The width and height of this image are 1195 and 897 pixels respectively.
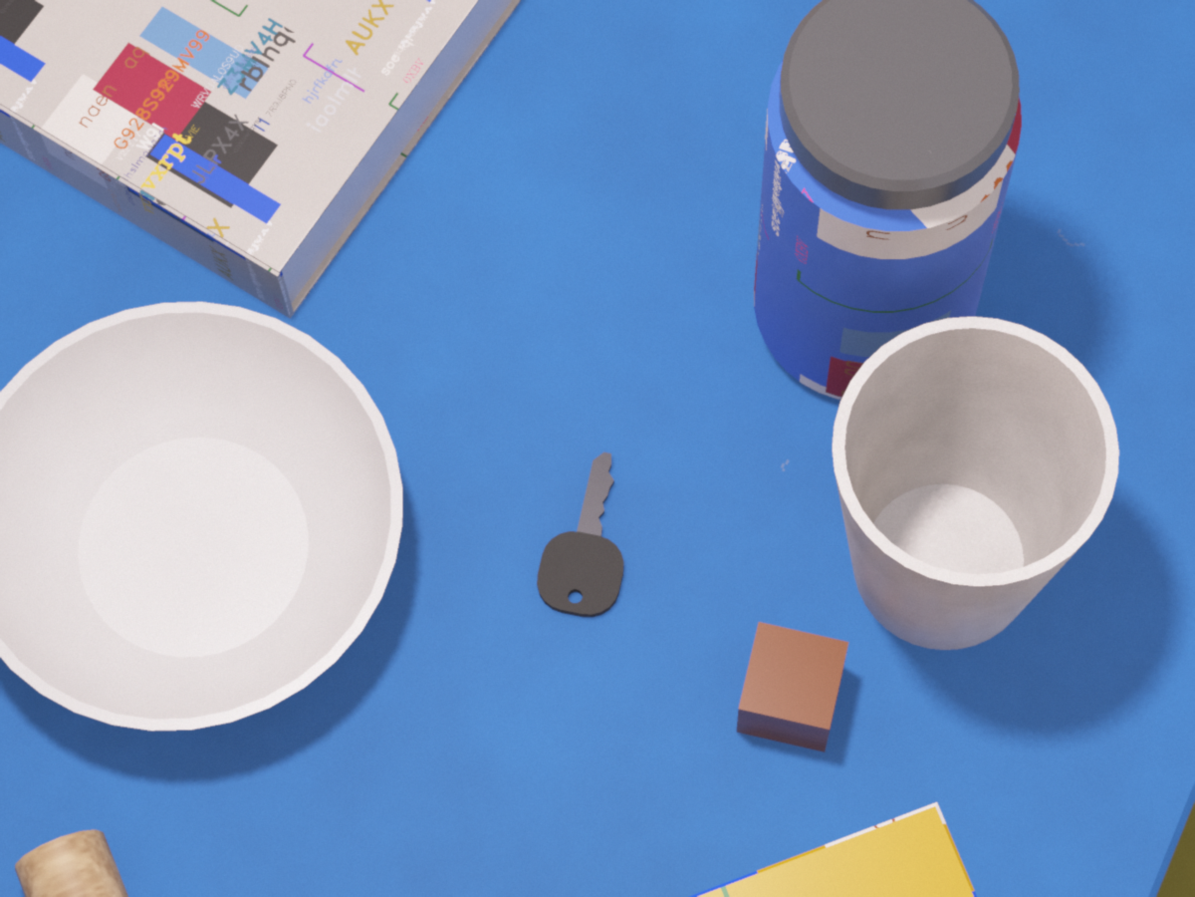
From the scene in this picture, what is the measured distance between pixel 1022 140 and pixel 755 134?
0.077 m

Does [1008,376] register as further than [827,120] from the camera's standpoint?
Yes

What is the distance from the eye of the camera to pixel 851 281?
794 millimetres

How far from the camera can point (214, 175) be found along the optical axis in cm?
87.0

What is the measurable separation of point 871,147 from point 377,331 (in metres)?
0.195

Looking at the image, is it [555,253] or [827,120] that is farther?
[555,253]

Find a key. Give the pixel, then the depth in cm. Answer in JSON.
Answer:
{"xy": [584, 556], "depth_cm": 86.2}

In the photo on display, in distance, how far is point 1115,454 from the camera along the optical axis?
773 millimetres

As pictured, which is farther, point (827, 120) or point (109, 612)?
point (109, 612)

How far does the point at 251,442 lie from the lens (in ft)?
2.863

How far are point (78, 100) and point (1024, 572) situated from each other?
0.996ft

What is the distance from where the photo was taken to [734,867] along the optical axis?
83.5cm

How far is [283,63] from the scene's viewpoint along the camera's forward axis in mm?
882

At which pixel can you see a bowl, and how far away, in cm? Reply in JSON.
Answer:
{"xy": [188, 515], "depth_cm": 86.7}

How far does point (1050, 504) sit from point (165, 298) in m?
0.258

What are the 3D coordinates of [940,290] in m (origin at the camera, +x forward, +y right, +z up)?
(0.805, 0.088, 0.041)

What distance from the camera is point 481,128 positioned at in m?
0.909

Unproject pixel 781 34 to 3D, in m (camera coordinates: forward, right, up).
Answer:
(0.918, 0.054, 0.121)

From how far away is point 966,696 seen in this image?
0.850m
